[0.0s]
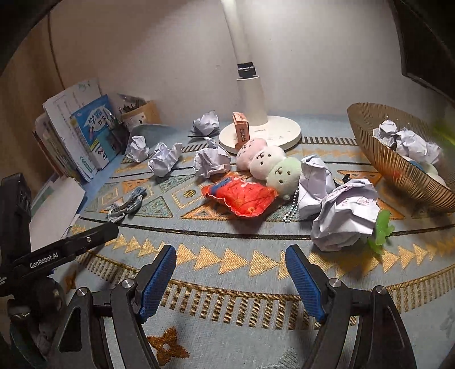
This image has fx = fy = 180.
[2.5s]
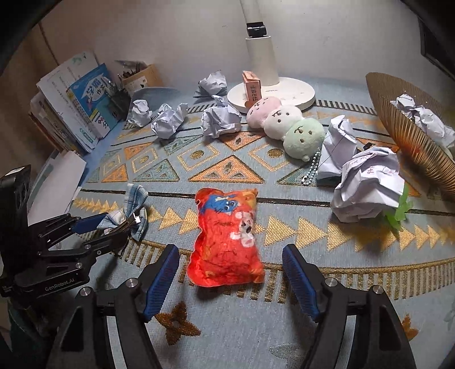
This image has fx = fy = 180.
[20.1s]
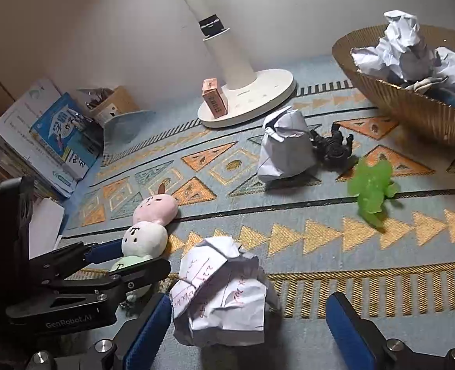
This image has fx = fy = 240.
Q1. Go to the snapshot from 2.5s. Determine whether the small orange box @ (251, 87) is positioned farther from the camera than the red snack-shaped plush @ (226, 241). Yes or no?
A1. yes

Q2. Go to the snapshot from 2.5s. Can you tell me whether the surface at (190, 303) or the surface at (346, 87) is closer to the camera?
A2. the surface at (190, 303)

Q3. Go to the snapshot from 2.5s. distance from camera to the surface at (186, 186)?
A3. 7.7 in

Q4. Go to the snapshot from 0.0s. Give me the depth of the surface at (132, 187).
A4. 11.8 in

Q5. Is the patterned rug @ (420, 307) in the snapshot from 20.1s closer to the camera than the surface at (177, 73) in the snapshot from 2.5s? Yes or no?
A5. yes

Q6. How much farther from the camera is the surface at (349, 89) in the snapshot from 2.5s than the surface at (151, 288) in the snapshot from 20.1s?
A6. 2.1 in

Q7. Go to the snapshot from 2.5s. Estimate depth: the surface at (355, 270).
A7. 4.1 in

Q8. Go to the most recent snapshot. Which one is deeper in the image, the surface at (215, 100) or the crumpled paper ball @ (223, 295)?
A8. the surface at (215, 100)

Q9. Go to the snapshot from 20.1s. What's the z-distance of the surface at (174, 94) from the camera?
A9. 19.4 in

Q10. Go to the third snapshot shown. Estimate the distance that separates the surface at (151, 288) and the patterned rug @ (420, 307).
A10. 8.3 in

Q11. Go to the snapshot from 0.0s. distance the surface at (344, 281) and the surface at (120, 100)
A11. 25.5 in

